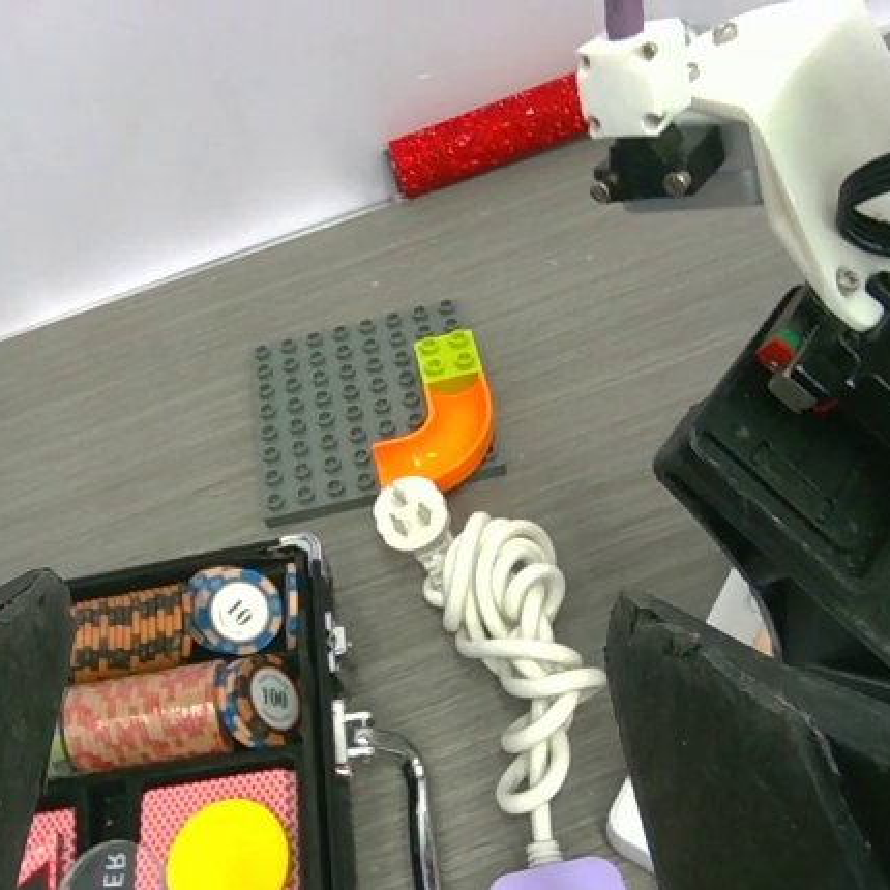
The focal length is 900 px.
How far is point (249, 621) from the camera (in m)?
0.416
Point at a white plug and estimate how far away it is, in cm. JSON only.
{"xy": [410, 508], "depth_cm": 40.6}
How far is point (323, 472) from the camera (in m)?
0.476
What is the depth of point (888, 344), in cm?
18.3
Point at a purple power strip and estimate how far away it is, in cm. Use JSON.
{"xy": [580, 880], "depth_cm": 31.6}
